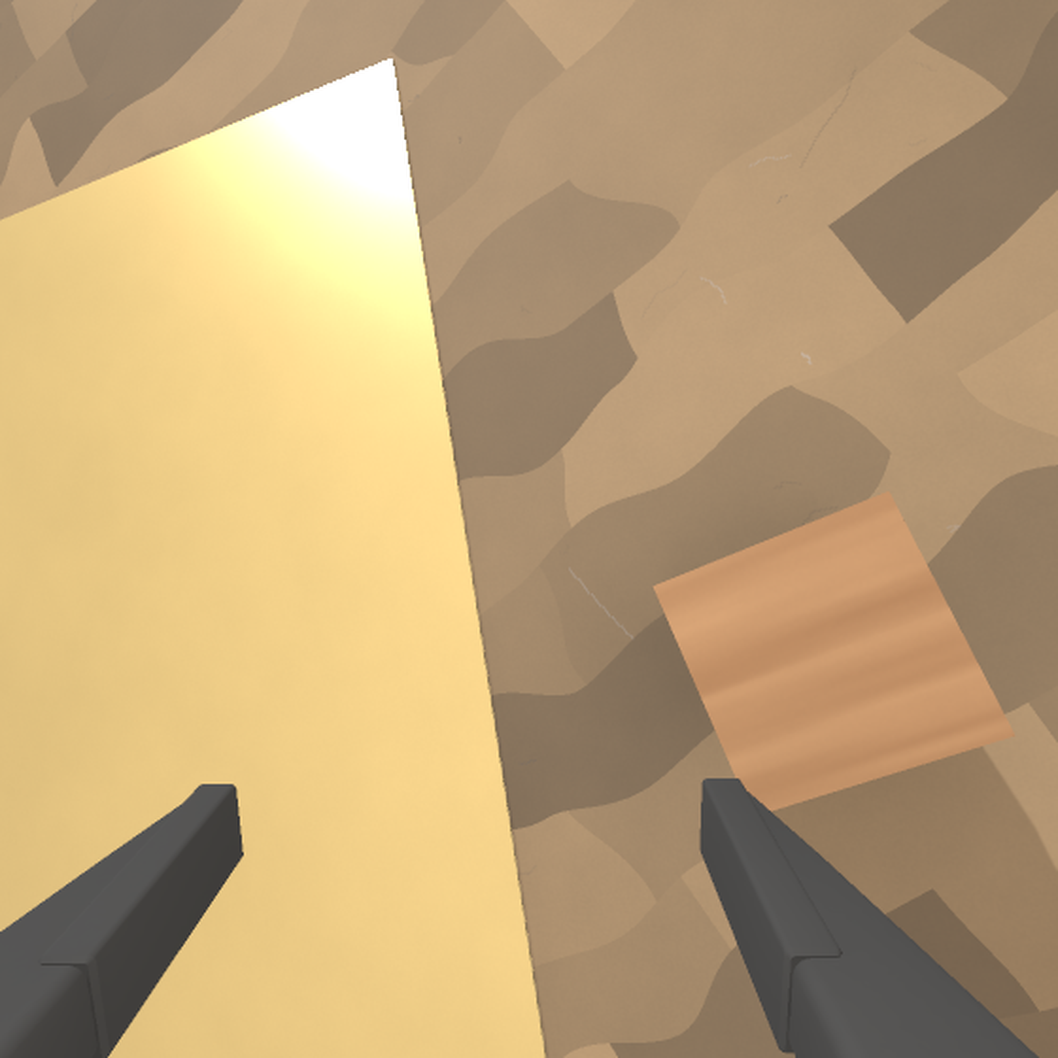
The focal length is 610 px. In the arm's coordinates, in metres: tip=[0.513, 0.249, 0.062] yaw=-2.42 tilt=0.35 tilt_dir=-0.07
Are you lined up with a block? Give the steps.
Block: at (830, 656)
Going straight down, the gripper lands at: (558, 720)
Offset right in the image ≈ 0.055 m
Offset up in the image ≈ 0.023 m
Image right, in the arm's axes = (cos(yaw), sin(yaw)) = (cos(-2.42), sin(-2.42)) = (-0.751, -0.661)
Image up, in the arm's axes = (-sin(yaw), cos(yaw)) = (0.661, -0.751)
Move = offset right * image right + offset up * image up = 0.055 * (-0.751, -0.661) + 0.023 * (0.661, -0.751) = (-0.026, -0.054) m
Goal = tip + move = (0.513, 0.249) + (-0.026, -0.054) = (0.487, 0.195) m
Distance to move = sqrt((-0.026)^2 + (-0.054)^2) = 0.060 m
Lined up (within 0.02 m)? 0.060 >= 0.02, so no
